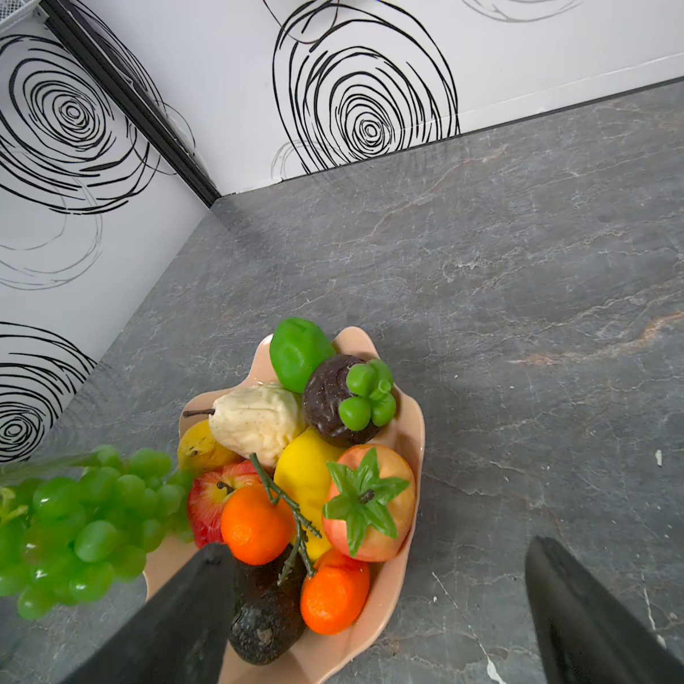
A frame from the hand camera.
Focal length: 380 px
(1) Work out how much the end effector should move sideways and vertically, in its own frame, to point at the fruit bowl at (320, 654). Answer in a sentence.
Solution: In the gripper frame, pointing the fingers straight at the fruit bowl at (320, 654) calls for a shift of 3.1 centimetres left and 15.8 centimetres down.
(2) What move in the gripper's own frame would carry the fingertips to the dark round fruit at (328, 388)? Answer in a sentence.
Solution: It's 3.0 centimetres left, 5.3 centimetres down and 15.0 centimetres forward.
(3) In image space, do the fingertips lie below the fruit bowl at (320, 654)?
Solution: No.
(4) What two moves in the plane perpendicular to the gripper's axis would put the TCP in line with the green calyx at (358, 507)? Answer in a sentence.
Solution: To line the gripper up with the green calyx at (358, 507) in its own frame, it should move 0.8 centimetres left and 7.4 centimetres down.
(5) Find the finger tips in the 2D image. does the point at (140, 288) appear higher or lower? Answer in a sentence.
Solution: In the 2D image, the point at (140, 288) appears higher than the finger tips.
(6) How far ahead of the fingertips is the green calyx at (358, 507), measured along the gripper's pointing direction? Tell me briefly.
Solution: About 7.9 centimetres, forward only.
